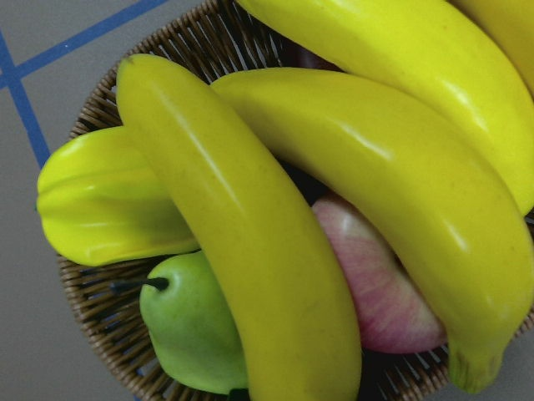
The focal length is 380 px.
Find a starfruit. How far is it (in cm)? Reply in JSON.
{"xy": [106, 210], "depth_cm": 16.7}
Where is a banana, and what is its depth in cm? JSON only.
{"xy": [365, 138], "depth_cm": 12.0}
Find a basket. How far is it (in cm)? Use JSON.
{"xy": [215, 39], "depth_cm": 22.4}
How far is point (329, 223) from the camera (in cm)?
13.9
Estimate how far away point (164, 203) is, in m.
0.16
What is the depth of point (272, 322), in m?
0.11
